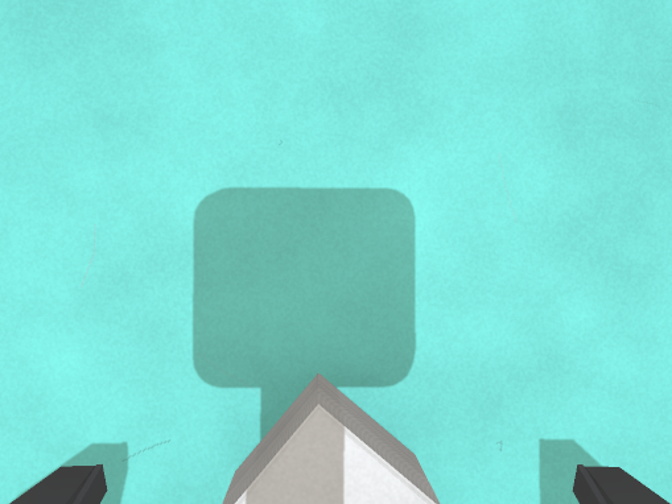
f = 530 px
<question>In terms of depth, which comes first from the camera: the block at (x=329, y=459) or the spot at pixel (x=78, y=246)?
A) the block at (x=329, y=459) B) the spot at pixel (x=78, y=246)</question>
<answer>A)</answer>
<question>How far would I have to move to get from the block at (x=329, y=459) to the spot at pixel (x=87, y=215) in a straight line?
A) 0.104 m B) 0.073 m</question>
<answer>B)</answer>
<question>The spot at pixel (x=357, y=271) — depth?
A) 0.117 m B) 0.062 m</question>
<answer>A)</answer>
<question>What depth would a depth sensor at the camera report for the spot at pixel (x=87, y=215)?
A) 0.116 m B) 0.178 m C) 0.075 m</question>
<answer>A)</answer>
<question>How far from the camera would you say the spot at pixel (x=184, y=145) is?
A) 0.056 m B) 0.243 m C) 0.117 m</question>
<answer>C)</answer>
